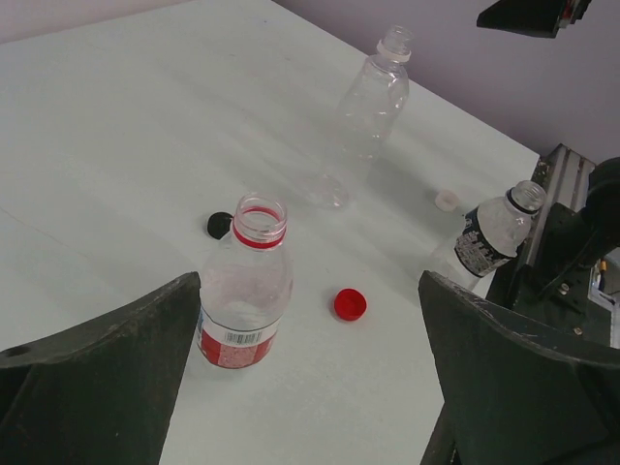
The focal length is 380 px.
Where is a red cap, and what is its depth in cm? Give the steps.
Location: (351, 305)
Endpoints: (332, 305), (366, 305)
Apparent size = 366 - 332 = 34 px
Real size: about 3.5 cm
Distance from the camera = focal length * real size / apparent size = 380 * 3.5 / 34 = 39.1 cm
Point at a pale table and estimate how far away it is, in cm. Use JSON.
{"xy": [126, 144], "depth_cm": 45.0}
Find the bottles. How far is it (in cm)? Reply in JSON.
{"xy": [369, 107], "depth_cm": 36.6}
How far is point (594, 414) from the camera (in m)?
0.057
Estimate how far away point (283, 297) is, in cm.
25.8
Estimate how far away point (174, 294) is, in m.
0.124
